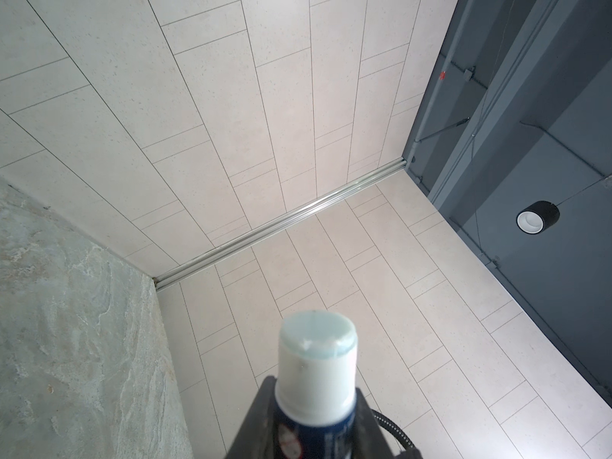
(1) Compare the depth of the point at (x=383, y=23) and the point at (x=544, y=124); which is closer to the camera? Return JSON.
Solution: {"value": "point at (x=383, y=23)"}
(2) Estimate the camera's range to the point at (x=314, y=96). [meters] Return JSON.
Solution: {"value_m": 0.623}
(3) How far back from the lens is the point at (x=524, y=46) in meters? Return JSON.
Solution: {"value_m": 1.828}
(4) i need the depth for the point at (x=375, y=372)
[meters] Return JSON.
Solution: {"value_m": 0.681}
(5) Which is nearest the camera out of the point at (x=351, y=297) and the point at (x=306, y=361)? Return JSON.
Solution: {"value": "point at (x=306, y=361)"}
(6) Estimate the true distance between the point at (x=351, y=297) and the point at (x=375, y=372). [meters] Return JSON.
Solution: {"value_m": 0.203}
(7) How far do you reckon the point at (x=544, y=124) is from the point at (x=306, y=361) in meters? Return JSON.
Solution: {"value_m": 3.133}
